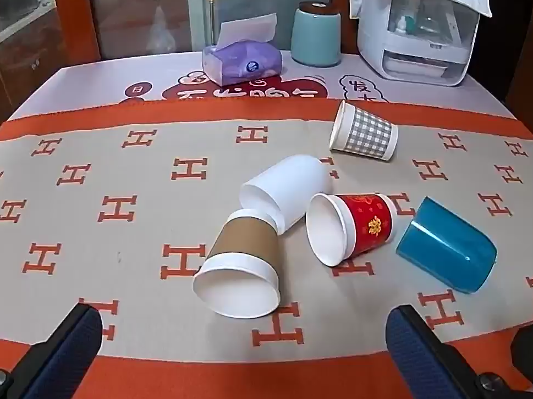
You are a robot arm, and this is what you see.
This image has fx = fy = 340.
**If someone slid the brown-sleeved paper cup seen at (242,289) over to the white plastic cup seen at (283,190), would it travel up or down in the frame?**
up

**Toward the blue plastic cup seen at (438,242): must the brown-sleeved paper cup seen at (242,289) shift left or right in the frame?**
right

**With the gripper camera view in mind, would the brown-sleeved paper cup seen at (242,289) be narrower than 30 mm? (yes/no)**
no

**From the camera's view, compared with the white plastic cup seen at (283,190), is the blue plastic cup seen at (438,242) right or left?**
right

